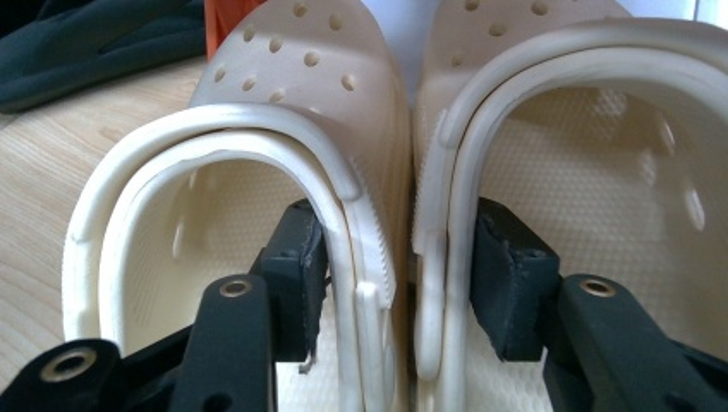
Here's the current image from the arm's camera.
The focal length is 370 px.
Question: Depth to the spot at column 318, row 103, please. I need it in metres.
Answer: 0.132

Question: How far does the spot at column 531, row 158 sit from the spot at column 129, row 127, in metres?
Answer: 0.264

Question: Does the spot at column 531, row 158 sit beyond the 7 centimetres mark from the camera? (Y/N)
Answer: Y

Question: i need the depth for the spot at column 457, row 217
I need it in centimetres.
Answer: 8.9

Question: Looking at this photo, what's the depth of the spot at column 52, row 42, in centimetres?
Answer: 26.4

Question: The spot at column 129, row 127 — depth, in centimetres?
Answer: 26.6

